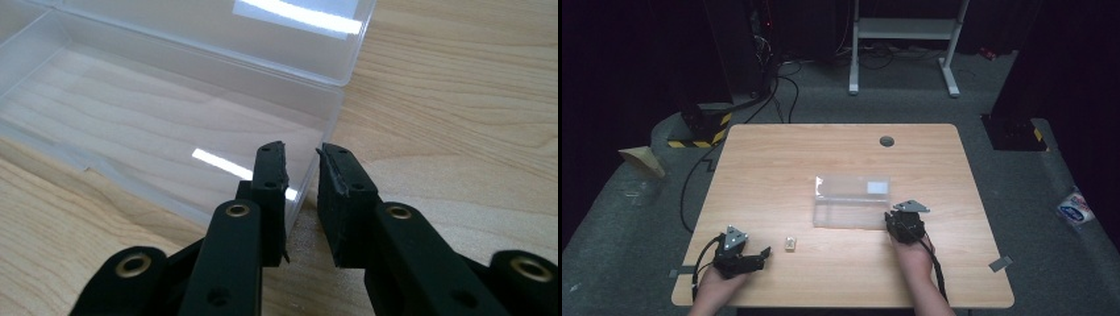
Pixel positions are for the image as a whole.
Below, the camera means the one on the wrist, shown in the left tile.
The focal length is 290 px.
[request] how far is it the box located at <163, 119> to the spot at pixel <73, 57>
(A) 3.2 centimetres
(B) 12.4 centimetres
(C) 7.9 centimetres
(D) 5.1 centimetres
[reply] C
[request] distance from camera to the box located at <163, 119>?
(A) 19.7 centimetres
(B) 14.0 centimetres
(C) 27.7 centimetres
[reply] B
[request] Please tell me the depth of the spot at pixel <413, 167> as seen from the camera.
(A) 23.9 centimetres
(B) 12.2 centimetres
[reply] B
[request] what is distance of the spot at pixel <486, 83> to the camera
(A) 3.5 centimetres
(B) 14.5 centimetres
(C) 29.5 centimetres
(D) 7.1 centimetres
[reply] B
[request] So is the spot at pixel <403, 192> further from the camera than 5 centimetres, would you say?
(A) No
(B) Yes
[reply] B
